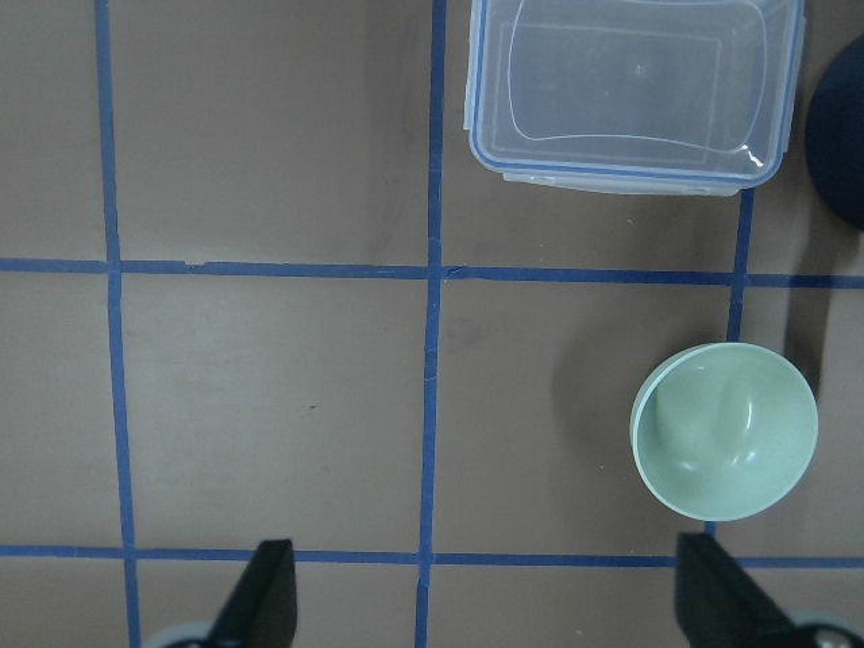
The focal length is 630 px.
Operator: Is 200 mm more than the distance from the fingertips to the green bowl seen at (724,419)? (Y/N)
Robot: N.
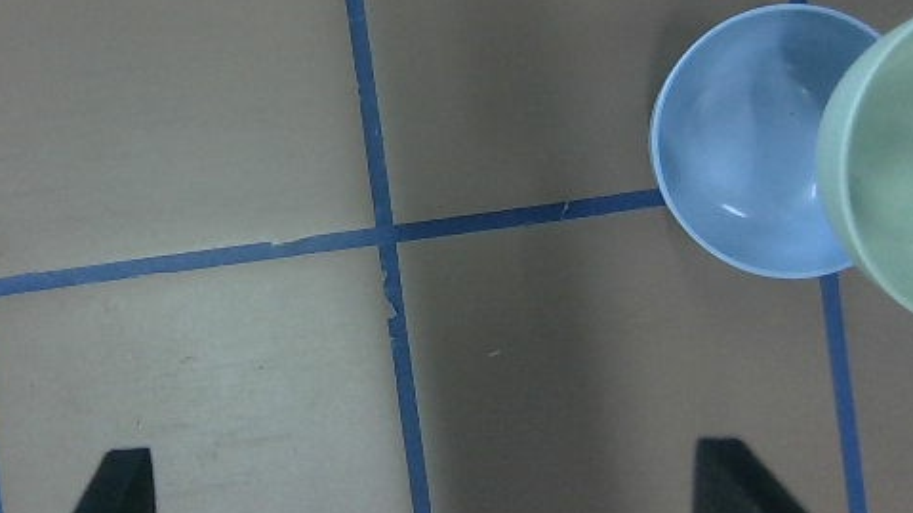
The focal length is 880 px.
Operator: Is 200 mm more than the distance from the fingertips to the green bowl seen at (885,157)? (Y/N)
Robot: N.
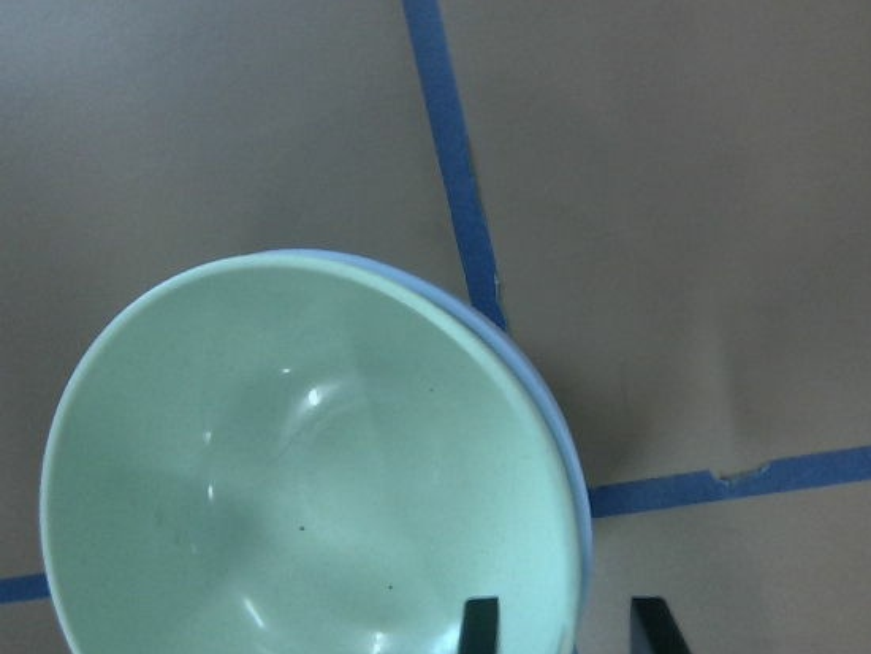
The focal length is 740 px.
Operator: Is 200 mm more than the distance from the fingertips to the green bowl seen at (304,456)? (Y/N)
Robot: Y.
